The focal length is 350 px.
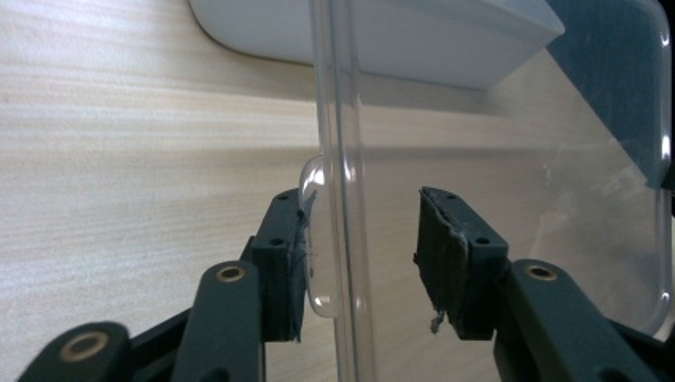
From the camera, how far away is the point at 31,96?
132mm

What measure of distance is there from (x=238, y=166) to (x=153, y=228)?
47 millimetres

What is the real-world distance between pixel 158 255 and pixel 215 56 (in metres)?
0.118

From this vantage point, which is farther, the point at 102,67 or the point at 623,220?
the point at 623,220

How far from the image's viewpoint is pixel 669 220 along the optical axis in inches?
9.84

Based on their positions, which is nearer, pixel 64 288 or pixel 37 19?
pixel 64 288

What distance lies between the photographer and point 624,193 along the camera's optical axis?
253 mm

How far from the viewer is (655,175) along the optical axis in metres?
0.259

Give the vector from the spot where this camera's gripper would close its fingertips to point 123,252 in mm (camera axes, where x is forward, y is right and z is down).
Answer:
(8, -86, 14)

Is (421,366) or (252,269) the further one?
(421,366)

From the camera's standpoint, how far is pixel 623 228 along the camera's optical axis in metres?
0.247

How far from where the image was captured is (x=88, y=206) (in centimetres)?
12.3

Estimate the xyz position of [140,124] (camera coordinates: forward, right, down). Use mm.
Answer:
(149, -86, -29)

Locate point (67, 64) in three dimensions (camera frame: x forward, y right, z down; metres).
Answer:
(0.146, -0.115, -0.054)

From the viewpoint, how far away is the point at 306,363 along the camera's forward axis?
5.28 inches

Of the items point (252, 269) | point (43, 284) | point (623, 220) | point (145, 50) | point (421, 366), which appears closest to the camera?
point (252, 269)

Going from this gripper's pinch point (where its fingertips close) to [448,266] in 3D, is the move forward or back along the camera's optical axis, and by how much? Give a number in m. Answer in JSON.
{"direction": "back", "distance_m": 0.032}

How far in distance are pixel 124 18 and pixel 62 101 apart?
0.206 ft

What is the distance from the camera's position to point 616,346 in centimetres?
5.0

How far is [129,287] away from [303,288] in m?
0.073

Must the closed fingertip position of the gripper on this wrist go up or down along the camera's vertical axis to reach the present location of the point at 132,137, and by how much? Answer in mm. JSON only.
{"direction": "up", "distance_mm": 30}

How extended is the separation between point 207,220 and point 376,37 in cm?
13.1

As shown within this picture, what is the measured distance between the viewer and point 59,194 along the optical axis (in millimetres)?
121

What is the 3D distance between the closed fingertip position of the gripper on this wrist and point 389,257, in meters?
0.062

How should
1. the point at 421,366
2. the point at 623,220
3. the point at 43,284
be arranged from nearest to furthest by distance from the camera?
the point at 43,284
the point at 421,366
the point at 623,220

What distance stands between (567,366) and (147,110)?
0.170m

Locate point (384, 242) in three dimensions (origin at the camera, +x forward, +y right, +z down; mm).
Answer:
(171, 23, 25)
